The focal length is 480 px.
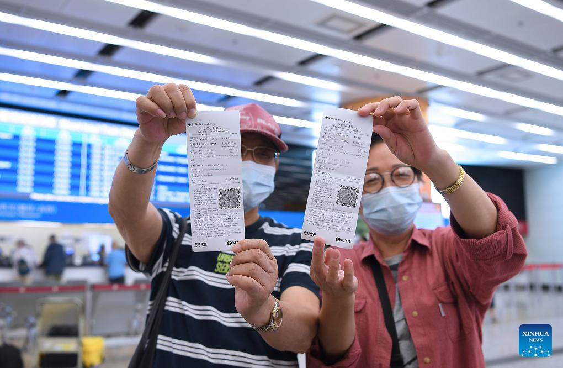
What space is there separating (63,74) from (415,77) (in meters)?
6.00

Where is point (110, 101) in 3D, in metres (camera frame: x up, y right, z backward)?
(1.60, -3.32, -9.24)

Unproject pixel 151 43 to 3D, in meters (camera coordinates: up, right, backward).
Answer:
(1.99, -1.84, -6.75)

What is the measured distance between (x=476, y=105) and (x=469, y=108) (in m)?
0.19

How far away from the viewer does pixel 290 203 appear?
11430 millimetres

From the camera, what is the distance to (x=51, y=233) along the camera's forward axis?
474 inches

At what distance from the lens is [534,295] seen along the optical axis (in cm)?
1266

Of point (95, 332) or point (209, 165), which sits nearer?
point (209, 165)

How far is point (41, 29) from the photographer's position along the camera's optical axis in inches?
249

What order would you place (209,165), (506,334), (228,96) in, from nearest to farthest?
(209,165)
(506,334)
(228,96)

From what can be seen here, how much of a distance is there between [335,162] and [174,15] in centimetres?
536

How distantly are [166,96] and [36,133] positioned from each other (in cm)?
894

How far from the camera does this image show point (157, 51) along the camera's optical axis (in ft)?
23.2

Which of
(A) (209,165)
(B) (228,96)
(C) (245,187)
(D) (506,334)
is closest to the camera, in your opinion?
(A) (209,165)

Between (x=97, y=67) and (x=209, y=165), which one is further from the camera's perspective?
(x=97, y=67)

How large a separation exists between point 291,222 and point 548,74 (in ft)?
19.7

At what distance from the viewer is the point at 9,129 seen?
878 cm

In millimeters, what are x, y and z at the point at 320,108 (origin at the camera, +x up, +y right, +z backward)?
(1569, 804, -9844)

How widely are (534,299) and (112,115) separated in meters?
11.4

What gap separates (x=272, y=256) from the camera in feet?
3.89

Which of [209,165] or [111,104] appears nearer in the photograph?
[209,165]

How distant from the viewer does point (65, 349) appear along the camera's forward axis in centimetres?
451

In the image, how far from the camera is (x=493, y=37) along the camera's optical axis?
680 cm
